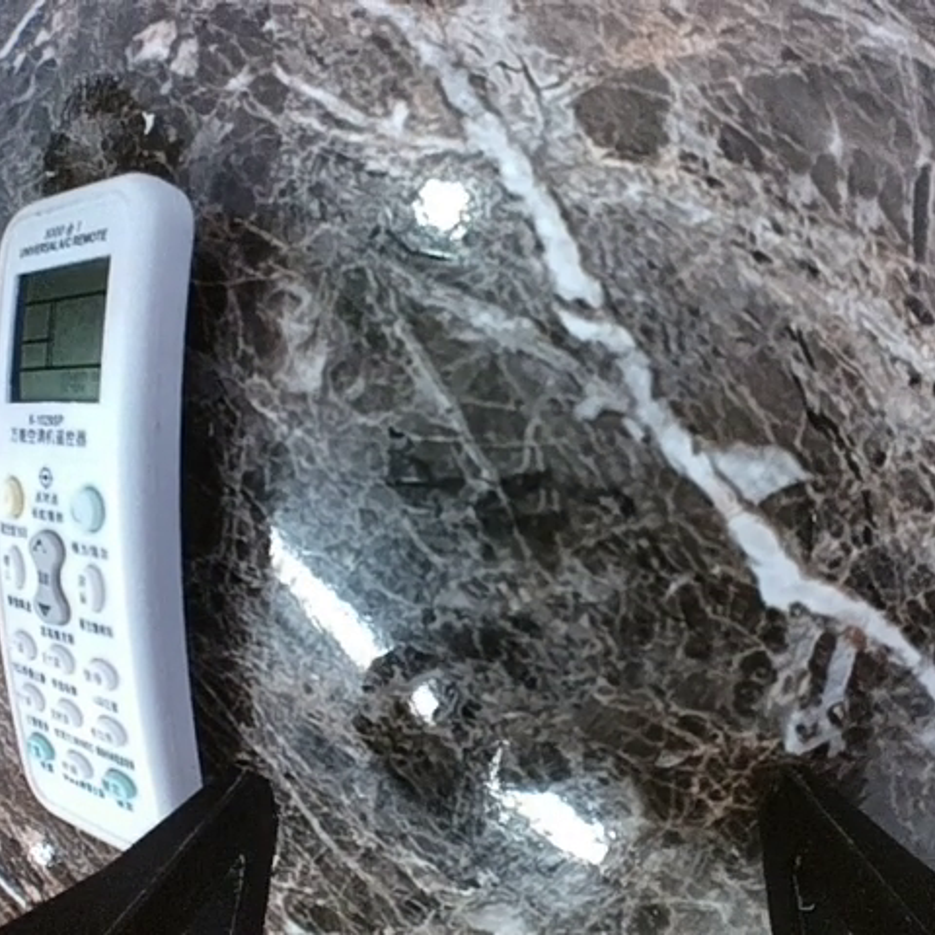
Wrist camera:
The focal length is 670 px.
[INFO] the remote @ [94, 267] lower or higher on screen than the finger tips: higher
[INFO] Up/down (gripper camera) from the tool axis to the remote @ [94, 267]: up
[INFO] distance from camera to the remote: 9.6 centimeters
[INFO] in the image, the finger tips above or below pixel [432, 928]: above
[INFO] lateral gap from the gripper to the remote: left 7.4 centimeters
